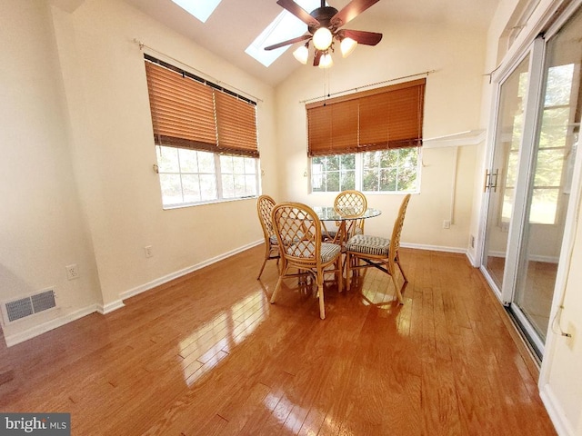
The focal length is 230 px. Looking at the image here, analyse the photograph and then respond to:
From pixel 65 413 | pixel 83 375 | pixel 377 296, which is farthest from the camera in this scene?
pixel 377 296

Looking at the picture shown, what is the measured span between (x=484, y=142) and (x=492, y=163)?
40 centimetres

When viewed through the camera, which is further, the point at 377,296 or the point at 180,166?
the point at 180,166

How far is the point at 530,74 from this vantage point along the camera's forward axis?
158 cm

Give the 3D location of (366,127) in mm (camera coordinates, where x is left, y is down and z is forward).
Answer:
(-1137, -1371, 3465)

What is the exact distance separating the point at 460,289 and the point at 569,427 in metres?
1.40

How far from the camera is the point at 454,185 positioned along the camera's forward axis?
3.07m

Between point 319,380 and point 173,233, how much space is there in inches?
84.9

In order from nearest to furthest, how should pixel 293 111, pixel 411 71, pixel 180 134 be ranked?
1. pixel 180 134
2. pixel 411 71
3. pixel 293 111

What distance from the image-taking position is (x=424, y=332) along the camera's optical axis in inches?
62.3

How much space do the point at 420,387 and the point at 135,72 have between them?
3.30 meters

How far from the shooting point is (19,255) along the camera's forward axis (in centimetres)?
164

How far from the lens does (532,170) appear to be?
64.4 inches

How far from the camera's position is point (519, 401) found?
3.53ft

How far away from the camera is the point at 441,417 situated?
1.02 metres

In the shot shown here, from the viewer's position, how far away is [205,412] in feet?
3.55

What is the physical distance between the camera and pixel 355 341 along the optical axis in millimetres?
1528

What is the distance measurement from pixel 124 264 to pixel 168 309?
0.64 metres

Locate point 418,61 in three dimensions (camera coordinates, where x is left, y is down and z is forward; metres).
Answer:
(-1.70, -2.09, 3.04)

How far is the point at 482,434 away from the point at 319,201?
11.1 ft

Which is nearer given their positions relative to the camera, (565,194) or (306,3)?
(565,194)

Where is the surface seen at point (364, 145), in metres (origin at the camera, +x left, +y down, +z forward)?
(-1.12, -1.11, 3.51)
